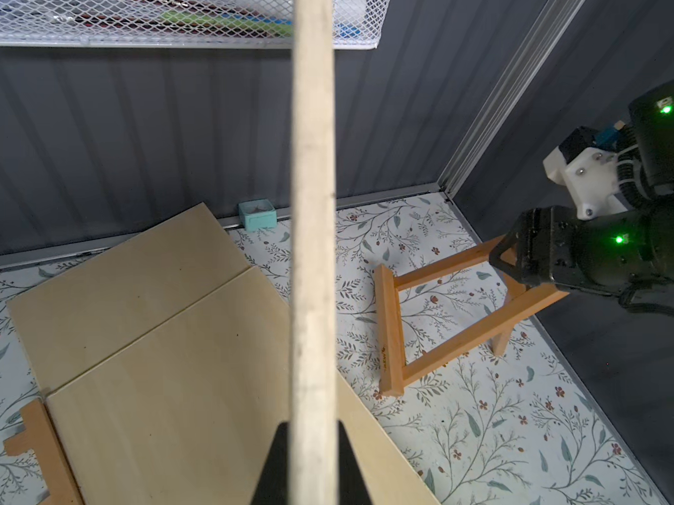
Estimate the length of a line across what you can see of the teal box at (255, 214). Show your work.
Actual span ≈ 6.5 cm
Opposite edges: (240, 218), (275, 211)
Apparent span = √((275 - 240)² + (218 - 211)²) = 36 px
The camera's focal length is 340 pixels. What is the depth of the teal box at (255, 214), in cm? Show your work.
Distance from the camera = focal length × actual span / apparent span = 340 × 6.5 / 36 = 61.4 cm
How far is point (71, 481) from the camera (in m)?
0.34
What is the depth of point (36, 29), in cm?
24.8
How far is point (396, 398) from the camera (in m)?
0.49
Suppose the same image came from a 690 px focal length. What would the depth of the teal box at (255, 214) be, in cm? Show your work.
Distance from the camera = focal length × actual span / apparent span = 690 × 6.5 / 36 = 124.6 cm
